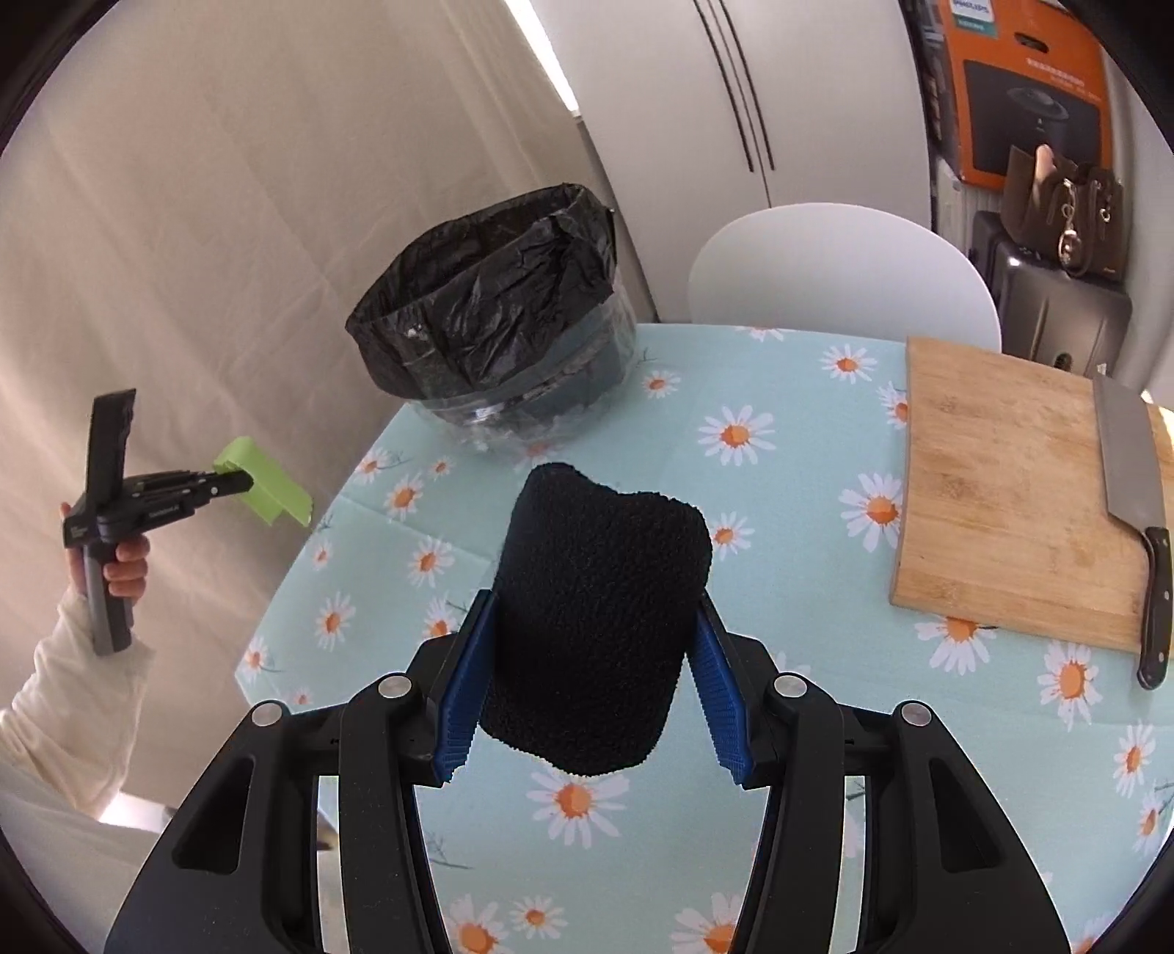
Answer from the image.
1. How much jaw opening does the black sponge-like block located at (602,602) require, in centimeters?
4.8
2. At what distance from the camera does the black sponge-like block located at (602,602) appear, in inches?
3.8
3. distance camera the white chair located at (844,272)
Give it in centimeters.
41.4
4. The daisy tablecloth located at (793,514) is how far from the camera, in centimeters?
29.0
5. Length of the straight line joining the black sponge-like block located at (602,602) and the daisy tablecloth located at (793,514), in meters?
0.239
